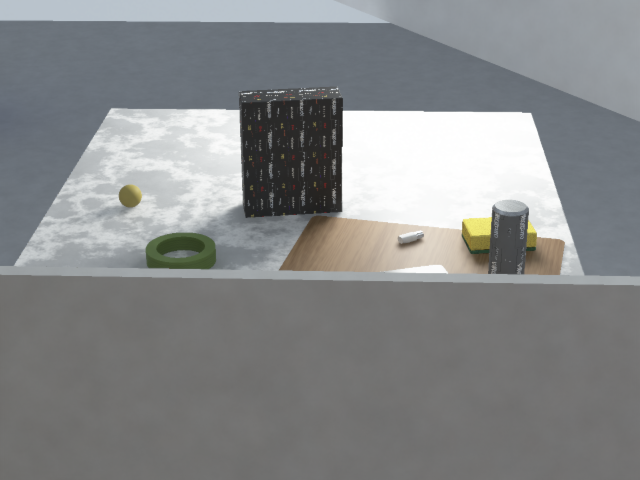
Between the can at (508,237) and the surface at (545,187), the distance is 44 centimetres.
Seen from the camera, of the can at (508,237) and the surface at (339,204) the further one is the surface at (339,204).
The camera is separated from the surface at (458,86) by 535 centimetres.
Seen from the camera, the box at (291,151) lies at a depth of 199 centimetres.
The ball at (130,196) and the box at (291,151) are 29 centimetres apart.
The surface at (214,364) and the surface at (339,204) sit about 80 centimetres from each other.
